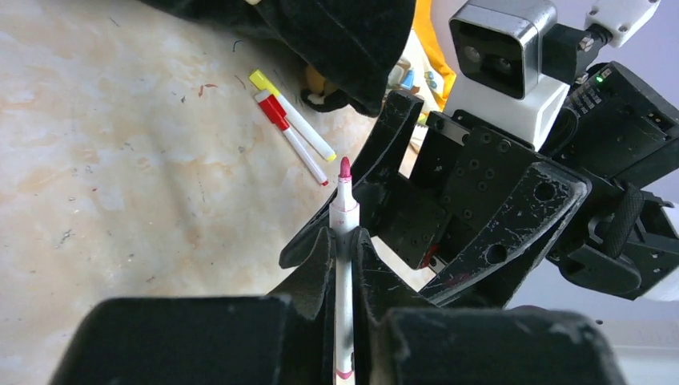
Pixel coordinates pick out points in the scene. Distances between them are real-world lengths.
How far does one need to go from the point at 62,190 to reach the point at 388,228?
188 millimetres

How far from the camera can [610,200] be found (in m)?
0.225

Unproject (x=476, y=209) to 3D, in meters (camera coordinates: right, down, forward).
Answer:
(0.071, 0.009, 0.186)

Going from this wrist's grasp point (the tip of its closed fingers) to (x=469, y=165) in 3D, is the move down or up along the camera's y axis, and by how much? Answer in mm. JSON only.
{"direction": "up", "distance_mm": 34}

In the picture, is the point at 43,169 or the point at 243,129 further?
the point at 243,129

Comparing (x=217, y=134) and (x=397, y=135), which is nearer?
(x=397, y=135)

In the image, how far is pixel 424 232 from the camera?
211 millimetres

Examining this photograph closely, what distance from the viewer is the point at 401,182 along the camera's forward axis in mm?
220

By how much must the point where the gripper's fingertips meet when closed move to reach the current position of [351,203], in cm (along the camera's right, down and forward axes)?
(0.2, -1.5, -0.8)

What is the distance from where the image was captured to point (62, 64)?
0.195 meters

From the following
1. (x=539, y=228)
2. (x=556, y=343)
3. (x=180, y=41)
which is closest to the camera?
(x=556, y=343)

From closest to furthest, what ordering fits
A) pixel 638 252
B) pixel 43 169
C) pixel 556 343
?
pixel 556 343 < pixel 43 169 < pixel 638 252

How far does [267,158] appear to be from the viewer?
1.014 ft

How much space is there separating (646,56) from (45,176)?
0.751 meters

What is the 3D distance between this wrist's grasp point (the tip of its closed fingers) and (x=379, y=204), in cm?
8.0

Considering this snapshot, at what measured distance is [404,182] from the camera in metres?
0.219

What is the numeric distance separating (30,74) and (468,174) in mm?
240

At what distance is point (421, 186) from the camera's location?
0.220 m

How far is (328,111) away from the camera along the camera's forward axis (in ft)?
1.189

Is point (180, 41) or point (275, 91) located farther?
point (275, 91)

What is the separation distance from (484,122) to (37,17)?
25.6 centimetres

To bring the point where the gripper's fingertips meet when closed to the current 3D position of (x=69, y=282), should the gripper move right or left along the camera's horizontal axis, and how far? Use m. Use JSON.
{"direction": "left", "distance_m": 0.141}

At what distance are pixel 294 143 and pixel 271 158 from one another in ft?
0.109

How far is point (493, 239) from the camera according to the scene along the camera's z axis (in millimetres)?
154

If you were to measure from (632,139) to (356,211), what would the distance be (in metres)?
0.169

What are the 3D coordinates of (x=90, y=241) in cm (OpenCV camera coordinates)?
(-13.8, 2.7, 18.6)

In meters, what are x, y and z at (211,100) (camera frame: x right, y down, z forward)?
(-0.106, -0.073, 0.275)
